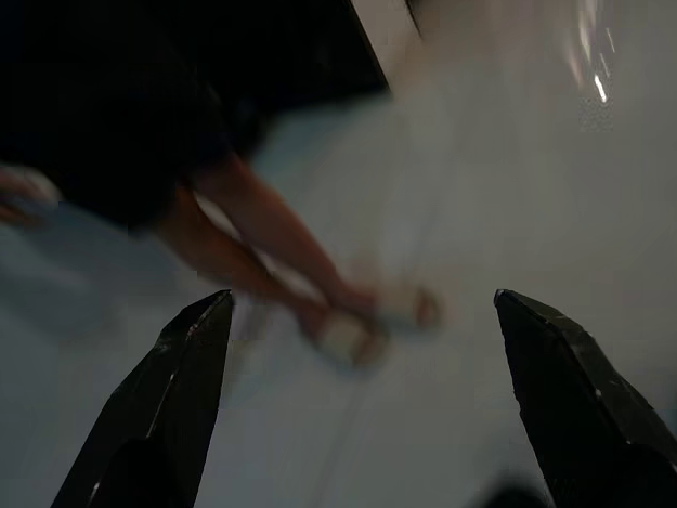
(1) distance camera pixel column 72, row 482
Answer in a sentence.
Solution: Measured from the camera, pixel column 72, row 482 is 6.4 cm away.
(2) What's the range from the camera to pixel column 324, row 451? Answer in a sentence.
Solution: The distance between the lens and pixel column 324, row 451 is 88.6 cm.
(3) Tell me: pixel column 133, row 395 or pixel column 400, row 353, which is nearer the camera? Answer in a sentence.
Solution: Checking pixel column 133, row 395 against pixel column 400, row 353, the one with less depth is pixel column 133, row 395.
